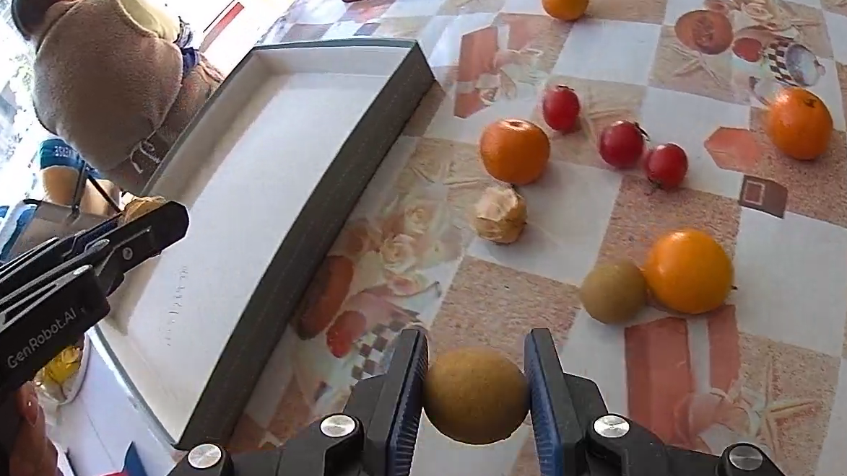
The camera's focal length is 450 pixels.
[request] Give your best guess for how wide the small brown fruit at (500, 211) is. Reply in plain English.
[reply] I'd say 2.5 centimetres.
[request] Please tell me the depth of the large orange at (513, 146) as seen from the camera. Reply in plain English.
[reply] Depth: 21.1 centimetres.
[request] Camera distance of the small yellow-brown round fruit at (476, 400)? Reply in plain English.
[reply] 9.6 centimetres from the camera.
